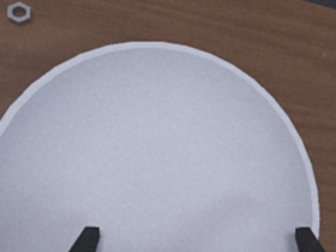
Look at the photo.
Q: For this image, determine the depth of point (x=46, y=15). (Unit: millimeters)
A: 210 millimeters
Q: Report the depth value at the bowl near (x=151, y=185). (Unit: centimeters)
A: 19.0 centimeters
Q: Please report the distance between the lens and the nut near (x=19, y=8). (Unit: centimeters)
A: 20.5 centimeters
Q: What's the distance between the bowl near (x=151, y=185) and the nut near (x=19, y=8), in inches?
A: 4.1 inches
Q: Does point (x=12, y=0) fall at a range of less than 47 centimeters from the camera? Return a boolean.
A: True
